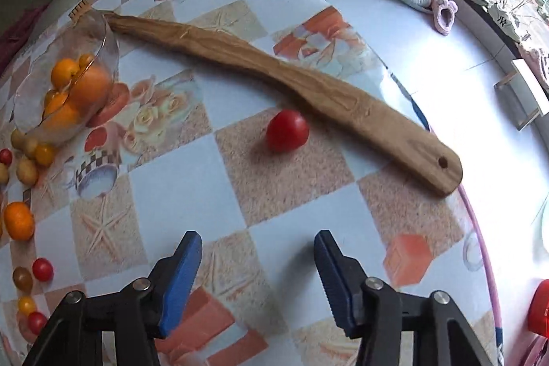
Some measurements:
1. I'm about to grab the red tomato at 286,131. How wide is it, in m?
Approximately 0.025m
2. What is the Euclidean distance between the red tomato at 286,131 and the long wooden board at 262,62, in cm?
Approximately 5.7cm
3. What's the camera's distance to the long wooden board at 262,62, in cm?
Approximately 14.8cm
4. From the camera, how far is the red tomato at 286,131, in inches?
Approximately 4.9in
